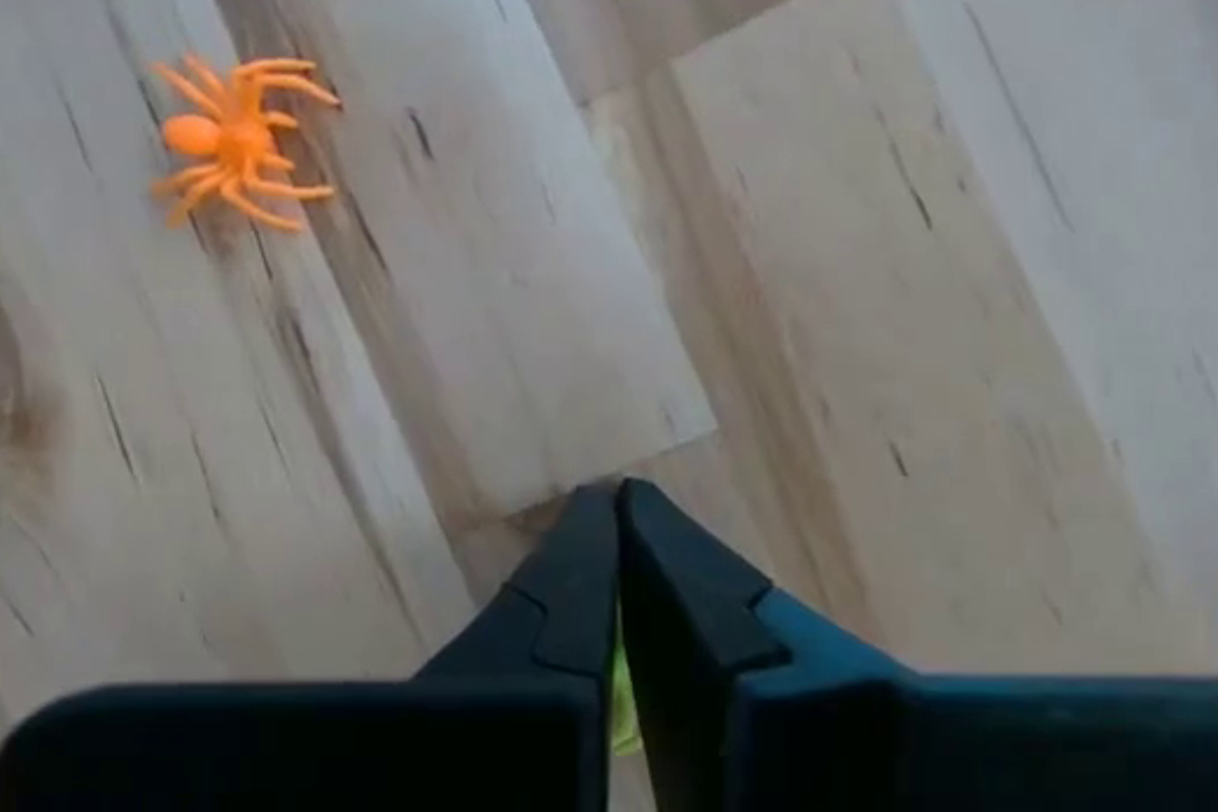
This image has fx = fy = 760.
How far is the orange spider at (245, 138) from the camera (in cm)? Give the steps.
Actual size ≈ 1.8 cm
Edge pixels: (242, 211), (249, 64)
Apparent size = √((249 − 242)² + (211 − 64)²) = 147 px
Distance from the camera = focal length × actual size ÷ apparent size = 760 × 1.8 ÷ 147 = 9.3 cm
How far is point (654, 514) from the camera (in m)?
0.09
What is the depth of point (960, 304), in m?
0.08
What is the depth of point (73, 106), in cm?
9.6
